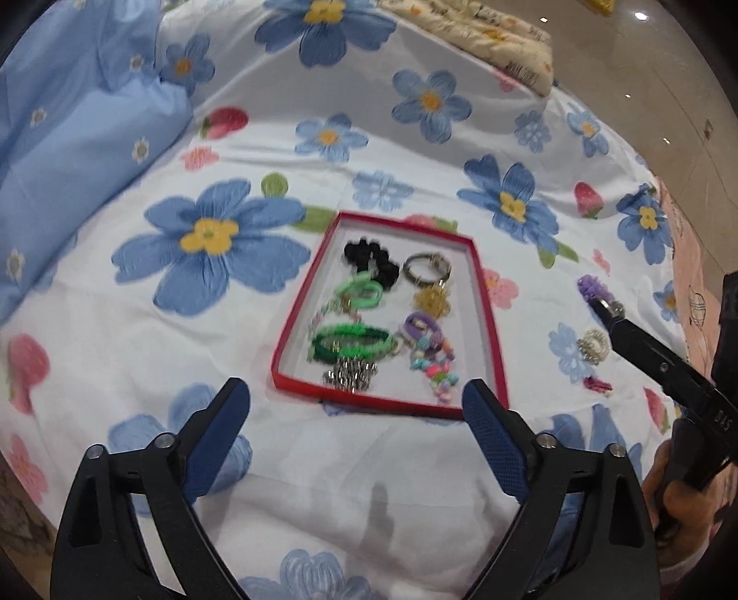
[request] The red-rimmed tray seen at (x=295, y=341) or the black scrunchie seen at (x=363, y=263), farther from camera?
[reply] The black scrunchie is more distant.
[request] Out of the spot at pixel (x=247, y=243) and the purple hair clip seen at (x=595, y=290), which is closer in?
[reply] I'd say the spot at pixel (x=247, y=243).
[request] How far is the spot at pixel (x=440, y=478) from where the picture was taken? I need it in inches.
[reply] It's roughly 6.7 in from the lens.
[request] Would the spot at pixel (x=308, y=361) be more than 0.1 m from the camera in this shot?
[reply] Yes.
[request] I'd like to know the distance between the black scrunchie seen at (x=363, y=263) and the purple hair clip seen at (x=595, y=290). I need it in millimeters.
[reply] Close to 453 mm.
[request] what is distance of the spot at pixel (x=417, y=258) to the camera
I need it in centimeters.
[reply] About 38.5 cm from the camera.
